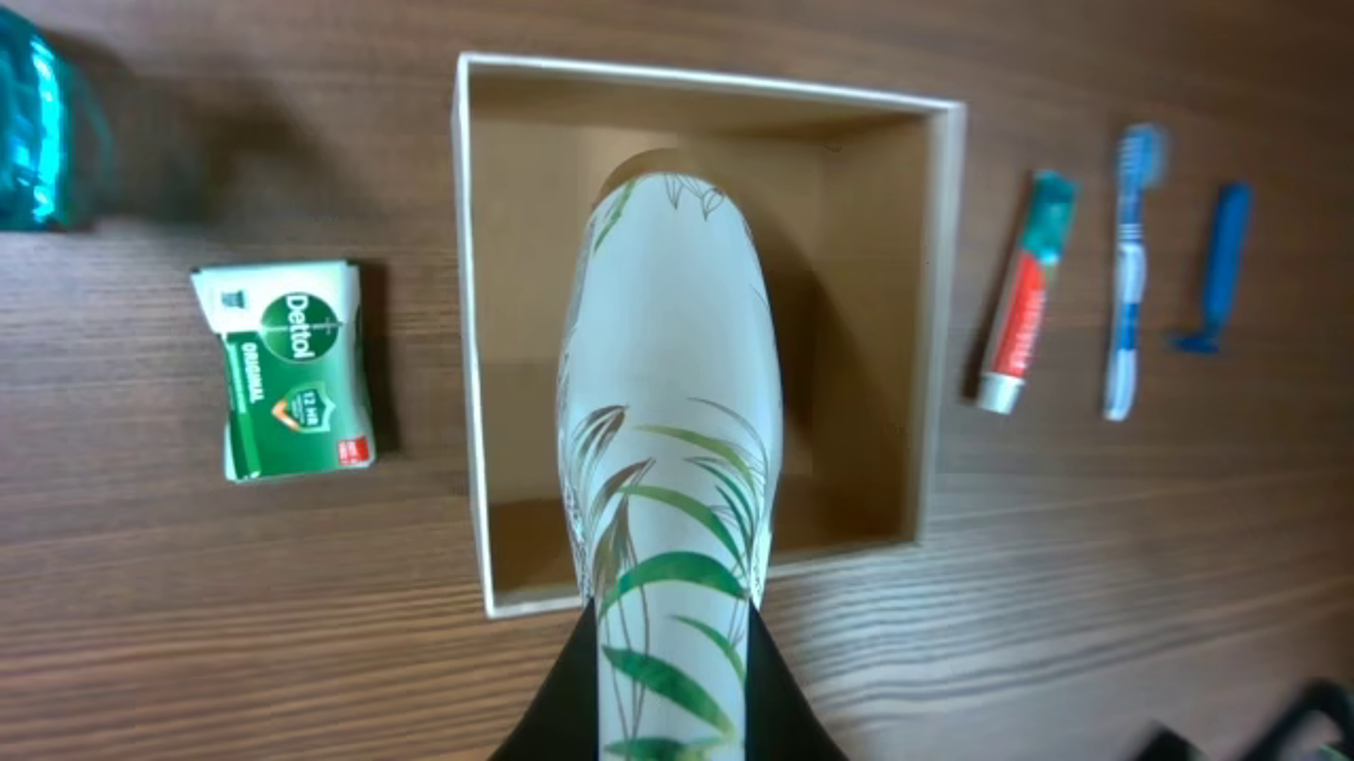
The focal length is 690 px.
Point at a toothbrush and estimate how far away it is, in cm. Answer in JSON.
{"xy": [1145, 138], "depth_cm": 41.2}
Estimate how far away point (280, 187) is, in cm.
28.4
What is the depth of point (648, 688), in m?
0.066
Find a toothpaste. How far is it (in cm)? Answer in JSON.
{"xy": [1041, 244], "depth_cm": 39.8}
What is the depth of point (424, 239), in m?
0.305
